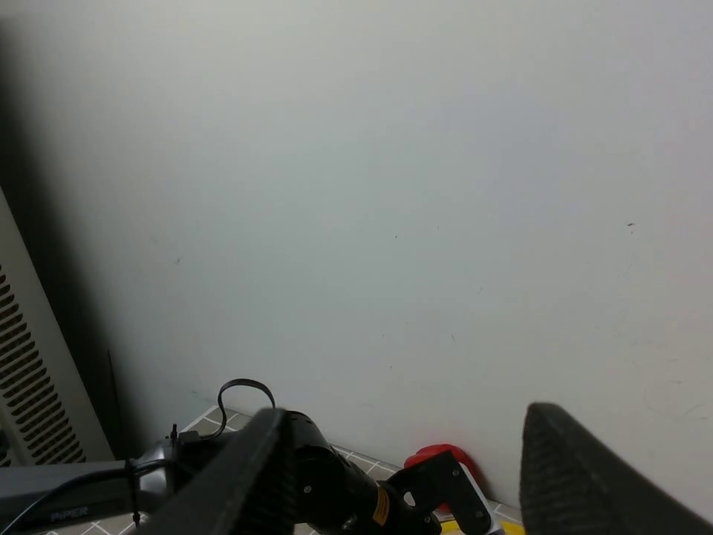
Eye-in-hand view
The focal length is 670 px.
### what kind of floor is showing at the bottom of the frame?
It's a greyish tiled floor with pale lines between the tiles.

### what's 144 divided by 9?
16

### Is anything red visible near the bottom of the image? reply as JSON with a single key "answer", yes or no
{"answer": "yes"}

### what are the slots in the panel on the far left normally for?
They normally let air pass through the panel.

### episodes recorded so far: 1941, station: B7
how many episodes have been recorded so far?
1941 episodes

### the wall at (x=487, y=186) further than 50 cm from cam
yes

